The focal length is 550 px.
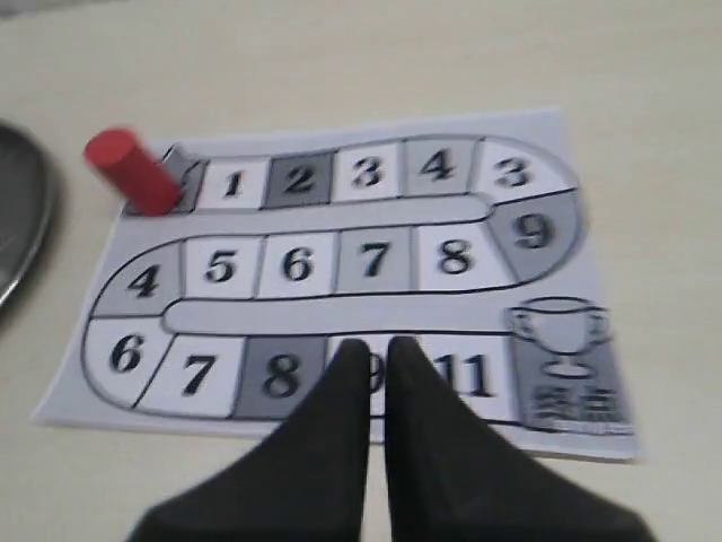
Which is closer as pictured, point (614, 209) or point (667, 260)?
point (667, 260)

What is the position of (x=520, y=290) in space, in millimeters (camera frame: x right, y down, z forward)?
(85, 22, 293)

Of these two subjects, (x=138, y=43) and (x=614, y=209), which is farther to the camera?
(x=138, y=43)

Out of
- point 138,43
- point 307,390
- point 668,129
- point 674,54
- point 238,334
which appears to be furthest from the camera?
point 138,43

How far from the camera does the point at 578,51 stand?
1.281 ft

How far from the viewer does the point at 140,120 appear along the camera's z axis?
17.15 inches

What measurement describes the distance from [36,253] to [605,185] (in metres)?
0.35

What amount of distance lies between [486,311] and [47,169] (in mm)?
322

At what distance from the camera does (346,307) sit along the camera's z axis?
1.006 feet

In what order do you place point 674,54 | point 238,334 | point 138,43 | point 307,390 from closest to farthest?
point 307,390
point 238,334
point 674,54
point 138,43

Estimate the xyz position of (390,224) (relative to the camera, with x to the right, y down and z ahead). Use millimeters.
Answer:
(19, -15, 334)

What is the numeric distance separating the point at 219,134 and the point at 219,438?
0.22 metres

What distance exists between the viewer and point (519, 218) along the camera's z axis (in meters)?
0.32

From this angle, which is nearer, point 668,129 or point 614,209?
point 614,209

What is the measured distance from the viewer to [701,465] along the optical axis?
234mm

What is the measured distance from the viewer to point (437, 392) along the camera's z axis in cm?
9.1

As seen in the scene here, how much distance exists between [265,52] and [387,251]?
0.23m

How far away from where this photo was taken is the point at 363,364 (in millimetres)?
103

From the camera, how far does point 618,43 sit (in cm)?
38.8

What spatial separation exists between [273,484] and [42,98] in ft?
1.68

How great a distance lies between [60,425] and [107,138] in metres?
0.17

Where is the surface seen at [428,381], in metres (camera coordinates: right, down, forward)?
(0.012, 0.023, 0.095)

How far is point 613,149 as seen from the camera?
33.6 cm
